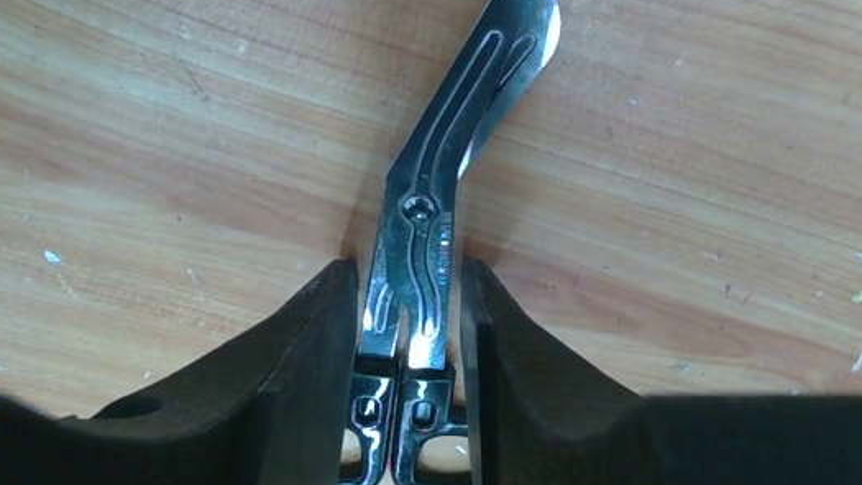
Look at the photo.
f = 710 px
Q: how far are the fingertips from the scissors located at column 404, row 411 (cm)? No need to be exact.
That's about 4 centimeters.
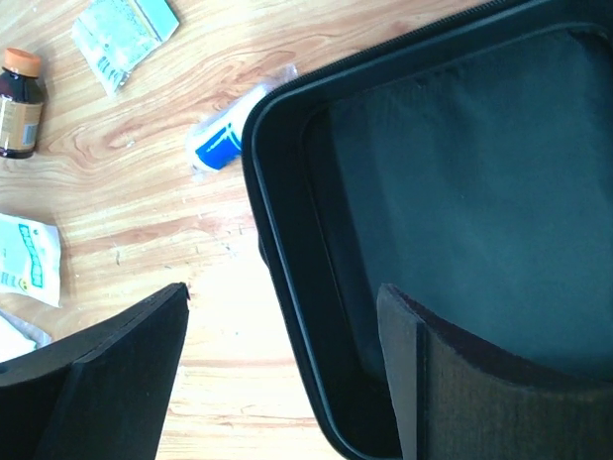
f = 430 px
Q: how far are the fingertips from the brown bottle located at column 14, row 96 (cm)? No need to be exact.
That's about 39 centimeters.
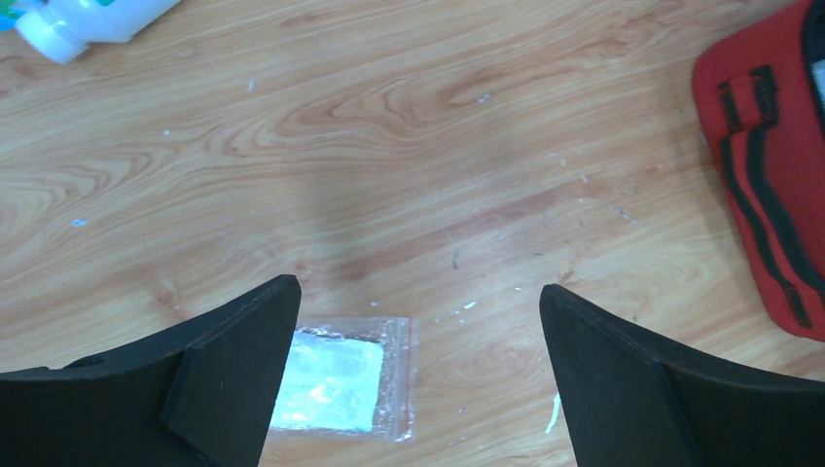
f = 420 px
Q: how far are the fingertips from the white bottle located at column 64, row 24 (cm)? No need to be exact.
That's about 27 centimeters.
